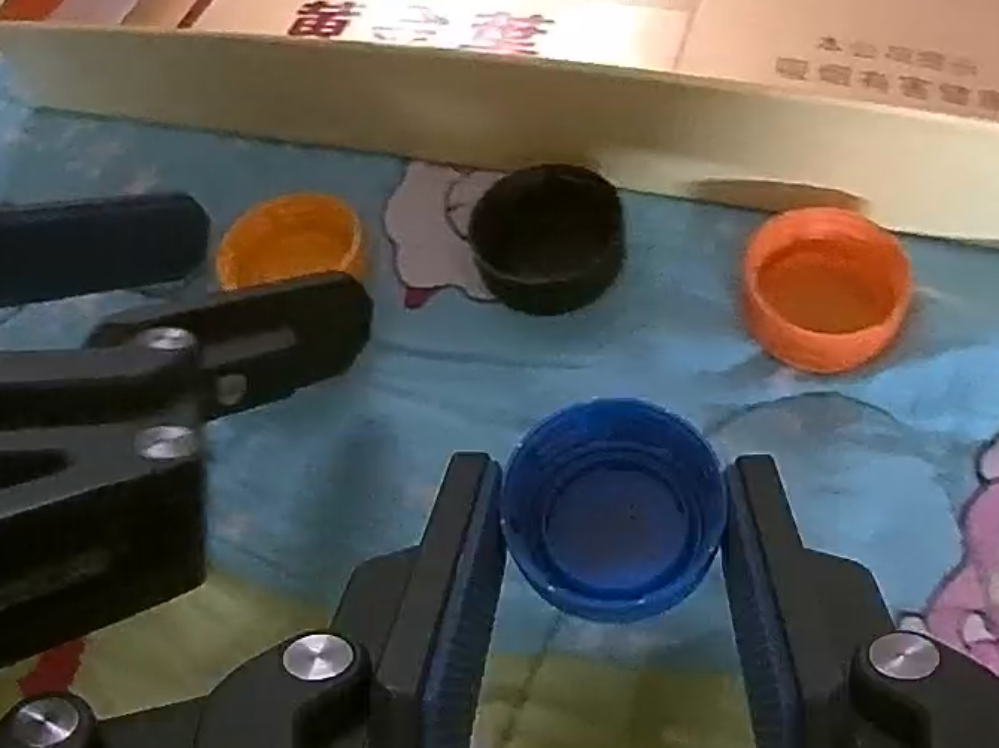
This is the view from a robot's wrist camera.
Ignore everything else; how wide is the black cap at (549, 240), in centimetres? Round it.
3 cm

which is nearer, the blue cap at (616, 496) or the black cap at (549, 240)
the blue cap

